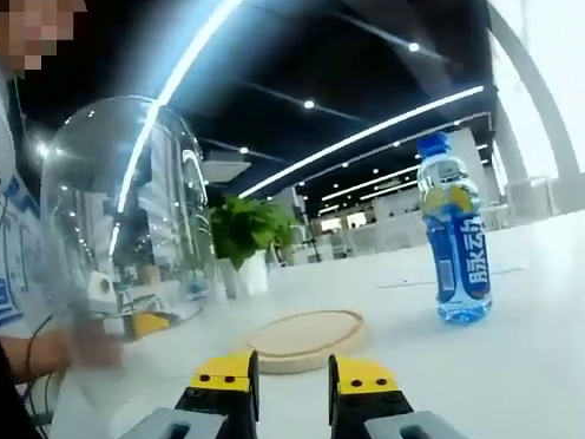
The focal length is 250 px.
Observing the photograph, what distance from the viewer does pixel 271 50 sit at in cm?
219.8

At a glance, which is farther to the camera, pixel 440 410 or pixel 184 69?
pixel 184 69

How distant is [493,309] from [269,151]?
420.9 cm

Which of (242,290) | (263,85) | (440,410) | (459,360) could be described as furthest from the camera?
(263,85)

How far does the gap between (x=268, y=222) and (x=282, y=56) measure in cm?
240.0

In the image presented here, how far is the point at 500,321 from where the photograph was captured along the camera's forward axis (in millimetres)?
170

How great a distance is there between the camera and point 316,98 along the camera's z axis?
306.8 cm

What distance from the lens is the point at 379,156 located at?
483.0 centimetres

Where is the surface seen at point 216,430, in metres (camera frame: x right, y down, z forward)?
(-0.020, 0.055, 0.046)

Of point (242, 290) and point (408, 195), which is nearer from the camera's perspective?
point (242, 290)

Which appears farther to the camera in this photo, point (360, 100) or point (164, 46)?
point (360, 100)

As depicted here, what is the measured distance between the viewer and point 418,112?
11.063 ft

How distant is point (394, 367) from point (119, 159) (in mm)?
276

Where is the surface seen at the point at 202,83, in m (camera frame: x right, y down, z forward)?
(-1.024, -1.568, 2.429)

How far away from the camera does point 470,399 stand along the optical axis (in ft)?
0.32

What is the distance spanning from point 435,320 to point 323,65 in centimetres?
297.8

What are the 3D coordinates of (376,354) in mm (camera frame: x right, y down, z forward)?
(83, 132, 210)

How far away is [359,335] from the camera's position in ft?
0.80

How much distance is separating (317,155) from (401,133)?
1635 mm

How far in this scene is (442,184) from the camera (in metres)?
0.21

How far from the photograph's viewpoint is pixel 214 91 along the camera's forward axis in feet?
8.58

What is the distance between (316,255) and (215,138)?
265.4 centimetres

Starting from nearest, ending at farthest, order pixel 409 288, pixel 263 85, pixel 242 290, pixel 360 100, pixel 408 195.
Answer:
pixel 409 288
pixel 242 290
pixel 263 85
pixel 360 100
pixel 408 195
